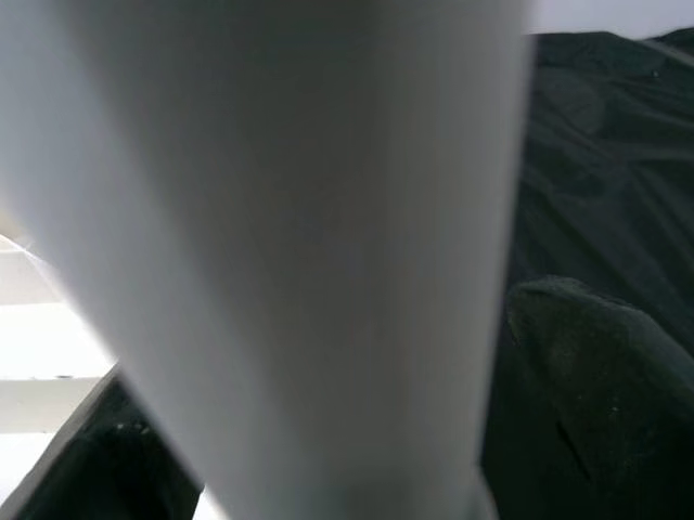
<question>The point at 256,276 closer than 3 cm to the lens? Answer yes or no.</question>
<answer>No</answer>
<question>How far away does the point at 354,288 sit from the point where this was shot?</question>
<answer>6.0 cm</answer>
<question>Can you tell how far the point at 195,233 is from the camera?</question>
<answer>6.3 cm</answer>
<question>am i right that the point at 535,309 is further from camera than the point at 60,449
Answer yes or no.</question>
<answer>Yes</answer>
